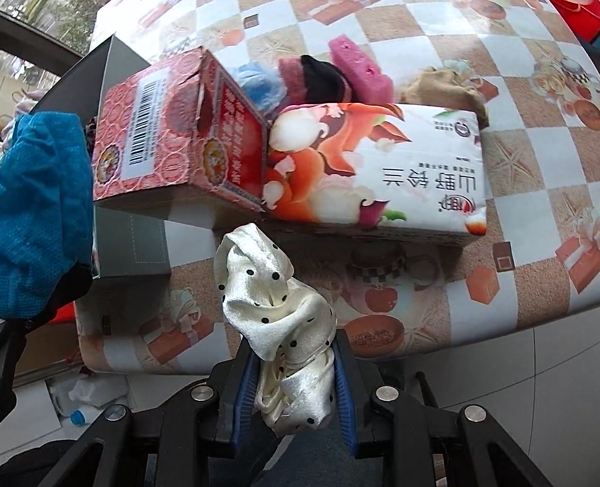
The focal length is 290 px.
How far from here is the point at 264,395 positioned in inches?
3.80

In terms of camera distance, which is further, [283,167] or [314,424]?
[283,167]

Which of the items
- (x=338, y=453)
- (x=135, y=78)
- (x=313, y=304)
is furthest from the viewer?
(x=338, y=453)

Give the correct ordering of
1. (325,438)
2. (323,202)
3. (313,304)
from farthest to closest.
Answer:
(325,438), (323,202), (313,304)

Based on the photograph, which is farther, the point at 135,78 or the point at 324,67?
the point at 324,67

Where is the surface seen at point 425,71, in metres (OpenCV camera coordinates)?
(0.104, -0.145, 0.198)

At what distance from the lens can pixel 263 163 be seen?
199 millimetres

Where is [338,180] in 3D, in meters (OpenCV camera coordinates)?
(0.025, -0.041, 0.184)

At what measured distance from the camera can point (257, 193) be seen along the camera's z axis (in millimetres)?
192

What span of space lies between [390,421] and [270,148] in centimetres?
18.2

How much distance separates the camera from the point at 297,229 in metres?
0.216

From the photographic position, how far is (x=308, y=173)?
189mm

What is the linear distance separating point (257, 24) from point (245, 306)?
354 millimetres

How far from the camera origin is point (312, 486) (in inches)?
8.18

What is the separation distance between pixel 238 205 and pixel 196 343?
6.68 inches

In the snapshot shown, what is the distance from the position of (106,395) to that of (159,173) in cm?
118.0

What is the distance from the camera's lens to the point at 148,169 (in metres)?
0.120

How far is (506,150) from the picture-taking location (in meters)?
0.216

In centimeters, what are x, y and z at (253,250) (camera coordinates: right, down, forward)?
(-1.6, 0.2, 9.9)

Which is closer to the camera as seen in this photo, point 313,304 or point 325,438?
point 313,304

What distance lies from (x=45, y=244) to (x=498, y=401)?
1.037 m

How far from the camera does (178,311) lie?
0.908 feet

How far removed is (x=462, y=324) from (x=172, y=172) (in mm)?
234
